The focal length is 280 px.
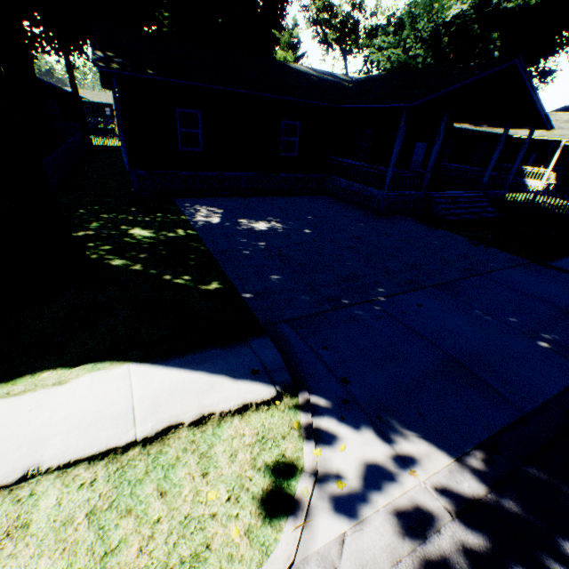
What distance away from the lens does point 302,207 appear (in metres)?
13.5

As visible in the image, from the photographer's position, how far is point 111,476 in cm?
279

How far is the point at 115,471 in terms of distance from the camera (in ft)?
9.30

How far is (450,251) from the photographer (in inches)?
390

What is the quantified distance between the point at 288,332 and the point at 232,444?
2.28m

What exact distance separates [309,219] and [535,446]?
386 inches

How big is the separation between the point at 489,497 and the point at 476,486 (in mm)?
131

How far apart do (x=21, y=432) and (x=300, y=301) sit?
457cm

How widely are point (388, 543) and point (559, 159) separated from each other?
198 ft

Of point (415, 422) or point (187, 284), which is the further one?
point (187, 284)

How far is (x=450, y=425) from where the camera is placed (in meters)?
3.73

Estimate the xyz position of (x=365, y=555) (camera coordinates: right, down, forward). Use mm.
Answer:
(717, 2386, 2508)

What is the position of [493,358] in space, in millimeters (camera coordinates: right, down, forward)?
(3637, 1289, 4941)

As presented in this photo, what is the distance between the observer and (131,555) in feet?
7.59

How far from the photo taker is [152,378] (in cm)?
388

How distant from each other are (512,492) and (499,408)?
1.24 m

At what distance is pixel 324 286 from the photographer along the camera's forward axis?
6.82m

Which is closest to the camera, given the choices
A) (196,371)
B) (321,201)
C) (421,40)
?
(196,371)

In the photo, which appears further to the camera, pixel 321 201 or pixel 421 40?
pixel 421 40

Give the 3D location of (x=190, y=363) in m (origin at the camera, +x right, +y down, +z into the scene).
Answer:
(-1.38, 1.16, 4.18)

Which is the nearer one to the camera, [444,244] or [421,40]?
[444,244]

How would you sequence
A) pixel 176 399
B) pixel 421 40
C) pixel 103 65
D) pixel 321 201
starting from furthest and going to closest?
pixel 421 40 > pixel 321 201 > pixel 103 65 > pixel 176 399

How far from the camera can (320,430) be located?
349 centimetres
